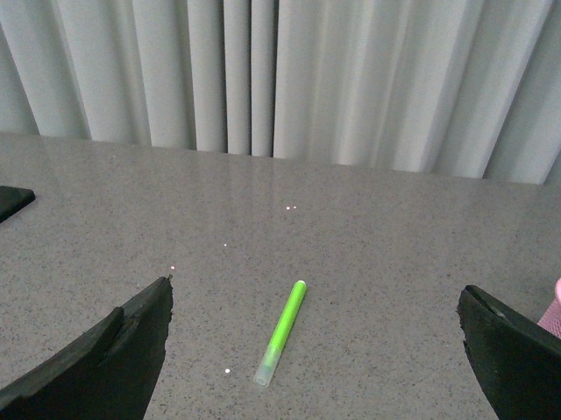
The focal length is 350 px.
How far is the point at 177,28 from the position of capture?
2.147ft

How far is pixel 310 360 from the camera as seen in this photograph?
338 mm

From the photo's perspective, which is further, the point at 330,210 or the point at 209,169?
the point at 209,169

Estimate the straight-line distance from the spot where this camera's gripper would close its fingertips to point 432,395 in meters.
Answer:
0.284

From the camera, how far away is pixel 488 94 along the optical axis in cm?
62.0

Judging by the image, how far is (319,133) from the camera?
71.4cm

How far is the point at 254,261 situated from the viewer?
0.460 metres

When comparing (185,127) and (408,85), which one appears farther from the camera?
(185,127)

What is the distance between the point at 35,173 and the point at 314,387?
631 millimetres

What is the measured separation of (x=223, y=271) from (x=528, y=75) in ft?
2.073

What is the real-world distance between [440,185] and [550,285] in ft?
0.898

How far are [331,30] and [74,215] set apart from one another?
1.712 ft

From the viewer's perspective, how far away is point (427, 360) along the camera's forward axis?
0.343 metres

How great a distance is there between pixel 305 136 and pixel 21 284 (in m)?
0.531

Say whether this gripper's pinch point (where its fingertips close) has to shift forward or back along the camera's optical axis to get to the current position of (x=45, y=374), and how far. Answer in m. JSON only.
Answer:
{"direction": "back", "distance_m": 0.039}

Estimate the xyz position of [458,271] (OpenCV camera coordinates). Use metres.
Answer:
(0.234, 0.074, 0.456)

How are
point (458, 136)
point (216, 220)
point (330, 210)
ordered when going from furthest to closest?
point (458, 136)
point (330, 210)
point (216, 220)

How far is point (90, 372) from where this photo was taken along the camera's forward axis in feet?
0.211

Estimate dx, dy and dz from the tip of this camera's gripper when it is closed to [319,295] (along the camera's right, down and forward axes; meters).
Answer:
(0.037, 0.073, 0.310)

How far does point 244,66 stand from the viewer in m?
0.651

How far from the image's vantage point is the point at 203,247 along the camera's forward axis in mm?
480

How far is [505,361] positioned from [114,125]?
0.840m

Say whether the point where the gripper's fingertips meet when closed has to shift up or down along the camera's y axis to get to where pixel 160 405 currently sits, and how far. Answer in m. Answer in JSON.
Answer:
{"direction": "down", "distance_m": 0.141}

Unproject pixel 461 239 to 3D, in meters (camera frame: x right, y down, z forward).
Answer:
(0.270, 0.036, 0.517)

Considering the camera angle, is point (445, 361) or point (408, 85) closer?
point (445, 361)

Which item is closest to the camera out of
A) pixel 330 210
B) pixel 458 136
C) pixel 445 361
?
pixel 445 361

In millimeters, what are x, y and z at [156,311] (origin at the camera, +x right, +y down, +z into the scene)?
(-31, 24, 88)
